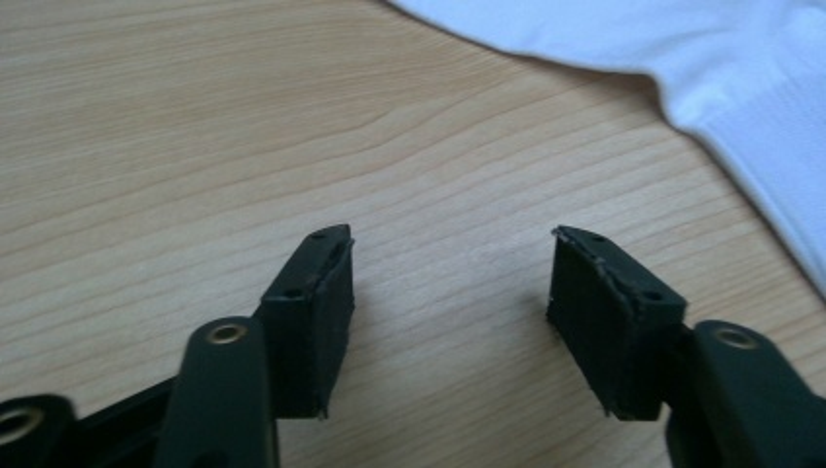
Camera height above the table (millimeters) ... 102
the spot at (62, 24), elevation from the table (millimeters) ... 0
